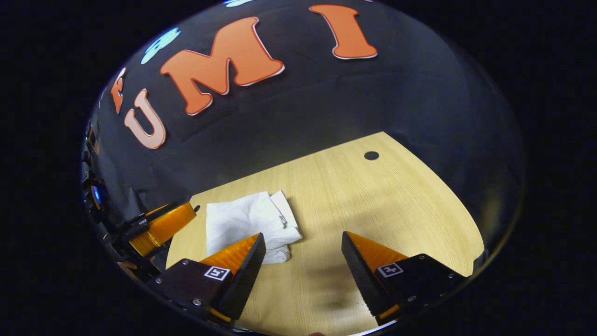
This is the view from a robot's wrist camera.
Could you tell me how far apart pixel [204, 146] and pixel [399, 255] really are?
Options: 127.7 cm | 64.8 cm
64.8 cm
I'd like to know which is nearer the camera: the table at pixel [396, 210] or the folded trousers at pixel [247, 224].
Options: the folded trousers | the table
the table
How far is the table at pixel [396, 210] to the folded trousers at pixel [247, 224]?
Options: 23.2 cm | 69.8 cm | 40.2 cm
40.2 cm
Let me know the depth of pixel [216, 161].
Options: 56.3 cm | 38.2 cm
56.3 cm
